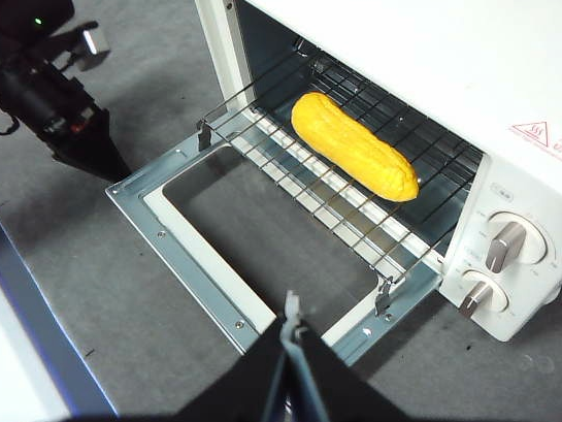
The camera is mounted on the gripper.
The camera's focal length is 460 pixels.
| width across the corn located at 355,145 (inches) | 1.5 |
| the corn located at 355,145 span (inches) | 5.2 |
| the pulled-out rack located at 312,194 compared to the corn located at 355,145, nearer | corn |
